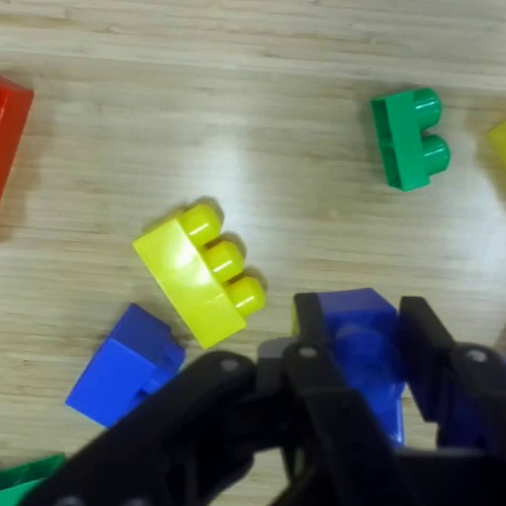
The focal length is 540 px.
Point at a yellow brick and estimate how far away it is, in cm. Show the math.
Location: (193, 264)
Opposite edges: (168, 218), (239, 329)
Size in pixels = √((239 − 168)² + (329 − 218)²) = 132 px
Real size ≈ 9.7 cm
Distance = focal length × real size / size in pixels = 540 × 9.7 / 132 = 39.7 cm
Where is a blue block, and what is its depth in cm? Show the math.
Location: (138, 359)
Opposite edges: (96, 421), (163, 323)
Size in pixels = √((163 − 96)² + (421 − 323)²) = 119 px
Real size ≈ 8.7 cm
Distance = focal length × real size / size in pixels = 540 × 8.7 / 119 = 39.5 cm
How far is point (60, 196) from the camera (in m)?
0.399
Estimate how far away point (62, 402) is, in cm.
45.8
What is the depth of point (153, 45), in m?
0.363
